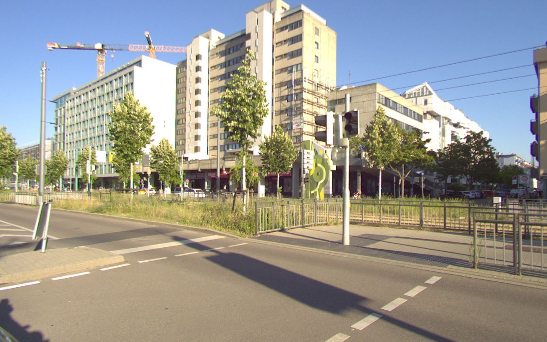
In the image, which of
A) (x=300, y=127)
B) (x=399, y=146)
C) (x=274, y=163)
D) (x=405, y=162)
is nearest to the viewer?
(x=399, y=146)

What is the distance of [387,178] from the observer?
55005 millimetres

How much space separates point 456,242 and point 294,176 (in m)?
42.9

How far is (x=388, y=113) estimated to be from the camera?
6759cm

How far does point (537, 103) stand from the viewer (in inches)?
1553

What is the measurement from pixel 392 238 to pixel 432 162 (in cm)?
3721

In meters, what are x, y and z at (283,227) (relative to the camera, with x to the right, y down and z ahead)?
(0.32, 1.67, 10.33)

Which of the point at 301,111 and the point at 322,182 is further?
the point at 301,111

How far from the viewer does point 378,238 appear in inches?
350

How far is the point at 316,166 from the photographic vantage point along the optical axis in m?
47.2

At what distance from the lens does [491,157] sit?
6863 centimetres

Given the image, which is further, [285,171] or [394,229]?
[285,171]

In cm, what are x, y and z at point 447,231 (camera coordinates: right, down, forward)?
(602, 204, 1154)

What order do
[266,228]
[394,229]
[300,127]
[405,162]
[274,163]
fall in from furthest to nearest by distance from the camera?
[300,127] > [405,162] > [274,163] > [394,229] > [266,228]

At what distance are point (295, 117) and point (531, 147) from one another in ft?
125

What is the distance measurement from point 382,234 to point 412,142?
126 ft

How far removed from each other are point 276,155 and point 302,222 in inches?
677

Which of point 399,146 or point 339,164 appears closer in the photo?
point 399,146

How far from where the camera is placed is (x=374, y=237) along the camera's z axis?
9.01m

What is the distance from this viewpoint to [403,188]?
141 feet

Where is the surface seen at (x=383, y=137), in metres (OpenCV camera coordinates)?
(7.22, -2.16, 22.20)

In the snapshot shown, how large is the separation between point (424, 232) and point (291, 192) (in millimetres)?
48159

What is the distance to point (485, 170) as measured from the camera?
67.7m
